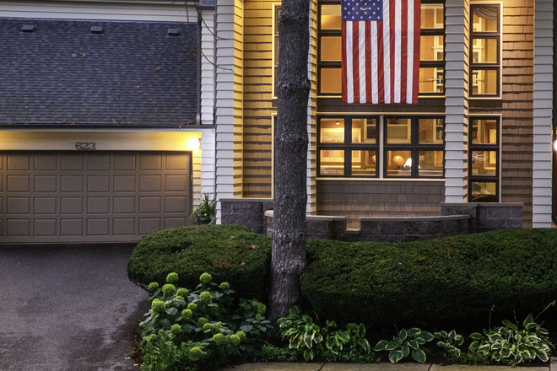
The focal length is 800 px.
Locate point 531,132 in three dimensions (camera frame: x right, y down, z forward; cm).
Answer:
(457, -95, 1395)

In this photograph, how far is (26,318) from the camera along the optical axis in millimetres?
12305

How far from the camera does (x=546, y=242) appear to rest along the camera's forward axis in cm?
1058

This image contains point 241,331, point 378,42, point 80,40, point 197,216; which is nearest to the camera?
point 241,331

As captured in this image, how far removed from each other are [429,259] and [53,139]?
10137 millimetres

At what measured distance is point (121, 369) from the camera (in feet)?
32.9

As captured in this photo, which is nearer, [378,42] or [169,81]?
[378,42]

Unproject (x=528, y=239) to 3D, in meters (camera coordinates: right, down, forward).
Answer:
(3.44, 0.75, 10.65)

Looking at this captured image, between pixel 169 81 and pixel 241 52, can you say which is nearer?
pixel 241 52

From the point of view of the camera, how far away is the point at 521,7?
13935 millimetres

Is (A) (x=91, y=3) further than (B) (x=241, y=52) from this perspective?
Yes

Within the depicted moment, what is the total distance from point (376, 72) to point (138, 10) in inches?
338

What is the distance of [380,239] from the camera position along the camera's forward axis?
12.1 meters

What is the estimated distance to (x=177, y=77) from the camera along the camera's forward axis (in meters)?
18.2

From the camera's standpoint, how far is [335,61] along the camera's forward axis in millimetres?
14928

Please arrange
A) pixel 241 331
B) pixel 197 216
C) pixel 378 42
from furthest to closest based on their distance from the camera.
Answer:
pixel 197 216
pixel 378 42
pixel 241 331

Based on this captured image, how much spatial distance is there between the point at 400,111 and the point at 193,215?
467cm

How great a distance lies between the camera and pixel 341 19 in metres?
14.0

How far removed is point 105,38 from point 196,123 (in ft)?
12.3

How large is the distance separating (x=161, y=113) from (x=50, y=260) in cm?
367

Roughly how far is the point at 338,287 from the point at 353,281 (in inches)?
7.7

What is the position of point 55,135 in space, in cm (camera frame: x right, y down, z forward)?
(-455, -108, 1771)

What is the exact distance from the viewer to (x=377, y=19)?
12.8 meters
